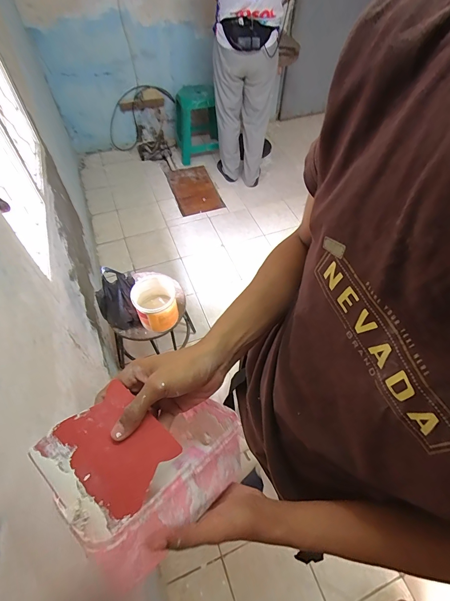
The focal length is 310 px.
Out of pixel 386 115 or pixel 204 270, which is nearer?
pixel 386 115

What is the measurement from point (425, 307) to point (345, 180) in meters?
0.118

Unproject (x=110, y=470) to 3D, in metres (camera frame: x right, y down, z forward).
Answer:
(-0.111, 0.165, 0.304)

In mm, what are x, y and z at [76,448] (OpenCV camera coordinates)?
(-149, 148, 314)

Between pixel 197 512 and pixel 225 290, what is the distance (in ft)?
5.284

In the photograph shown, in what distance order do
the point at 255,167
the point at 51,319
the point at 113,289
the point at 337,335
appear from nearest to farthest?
the point at 337,335 < the point at 51,319 < the point at 113,289 < the point at 255,167

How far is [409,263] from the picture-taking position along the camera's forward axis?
0.199 m

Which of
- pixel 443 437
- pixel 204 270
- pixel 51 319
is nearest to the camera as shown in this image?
pixel 443 437

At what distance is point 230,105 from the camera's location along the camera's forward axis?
216.1cm

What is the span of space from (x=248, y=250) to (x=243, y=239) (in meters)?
0.117

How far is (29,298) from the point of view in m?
0.758

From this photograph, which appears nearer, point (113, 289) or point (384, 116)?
point (384, 116)

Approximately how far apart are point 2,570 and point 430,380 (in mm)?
541

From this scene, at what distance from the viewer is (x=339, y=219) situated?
25.3cm

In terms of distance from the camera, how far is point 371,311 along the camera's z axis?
0.241 metres

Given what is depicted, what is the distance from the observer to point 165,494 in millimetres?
284

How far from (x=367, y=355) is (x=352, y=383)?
0.111 ft

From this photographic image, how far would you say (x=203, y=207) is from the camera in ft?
7.901

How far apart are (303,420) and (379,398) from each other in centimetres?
12.8

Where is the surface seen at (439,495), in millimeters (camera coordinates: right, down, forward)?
(155, 140, 226)

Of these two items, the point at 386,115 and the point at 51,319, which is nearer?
the point at 386,115

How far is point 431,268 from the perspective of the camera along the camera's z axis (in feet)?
0.605

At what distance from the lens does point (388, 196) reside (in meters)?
0.213
